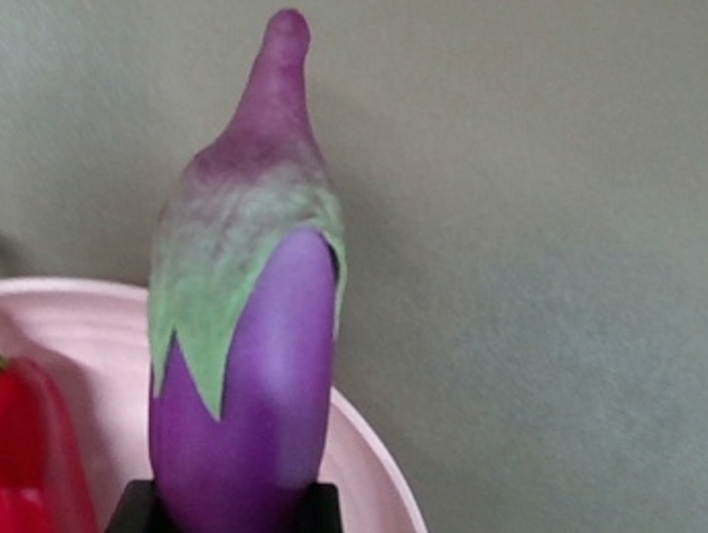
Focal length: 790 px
Prompt: From the spot at (686, 509), how far is the eggplant near (243, 374)? Answer in a sentence.
Response: Between the spot at (686, 509) and the eggplant near (243, 374), the distance is 7.1 inches.

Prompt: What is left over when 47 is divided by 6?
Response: The remainder is 5.

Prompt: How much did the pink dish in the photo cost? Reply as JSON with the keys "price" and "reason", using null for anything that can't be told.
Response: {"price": null, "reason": "The photo doesn't show what the dish cost."}

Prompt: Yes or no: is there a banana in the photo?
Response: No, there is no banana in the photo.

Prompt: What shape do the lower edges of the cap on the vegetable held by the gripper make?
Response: They form jagged, pointed tips that reach down over the body.

